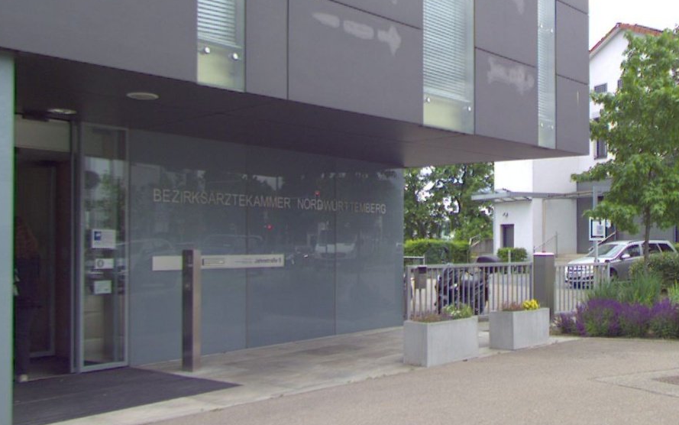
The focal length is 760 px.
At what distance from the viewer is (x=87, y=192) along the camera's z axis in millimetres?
10008

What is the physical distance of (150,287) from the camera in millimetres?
9532

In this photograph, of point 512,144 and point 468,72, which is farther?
point 512,144

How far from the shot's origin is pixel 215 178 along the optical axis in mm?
10395

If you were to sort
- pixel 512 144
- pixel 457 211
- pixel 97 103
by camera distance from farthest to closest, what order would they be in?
pixel 457 211 > pixel 512 144 > pixel 97 103

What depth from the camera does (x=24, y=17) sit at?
573cm

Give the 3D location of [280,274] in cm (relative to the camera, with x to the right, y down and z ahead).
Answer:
(-84, 88, 1127)

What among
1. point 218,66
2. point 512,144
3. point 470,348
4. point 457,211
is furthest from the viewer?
point 457,211

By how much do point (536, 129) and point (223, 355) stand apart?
16.8ft

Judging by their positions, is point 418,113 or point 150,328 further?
point 150,328

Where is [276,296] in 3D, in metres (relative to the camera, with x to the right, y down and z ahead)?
(-0.89, 1.17, 11.12)

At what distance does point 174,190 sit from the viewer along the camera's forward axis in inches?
389

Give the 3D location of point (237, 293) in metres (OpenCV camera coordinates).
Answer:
(-1.38, 1.07, 10.61)

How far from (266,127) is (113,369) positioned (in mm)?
3253

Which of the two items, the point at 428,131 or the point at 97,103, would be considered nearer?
the point at 97,103

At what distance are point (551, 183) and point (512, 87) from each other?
24609 mm

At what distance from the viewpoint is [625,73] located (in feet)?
42.7

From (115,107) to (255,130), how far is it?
2.06 m

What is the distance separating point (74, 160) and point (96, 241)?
0.93 meters

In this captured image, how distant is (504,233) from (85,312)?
28.5 metres

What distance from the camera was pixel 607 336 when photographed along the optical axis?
1089 cm

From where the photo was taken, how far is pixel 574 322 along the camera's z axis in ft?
40.9

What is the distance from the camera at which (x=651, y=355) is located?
8.65 metres
